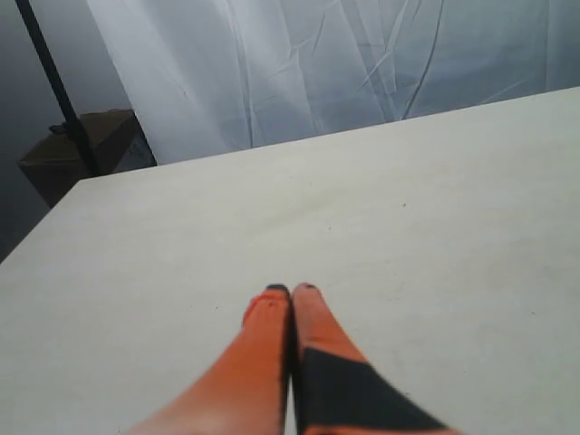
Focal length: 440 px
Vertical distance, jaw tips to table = 0.189 meters
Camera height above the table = 0.275 meters
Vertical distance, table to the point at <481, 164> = 0.000 meters
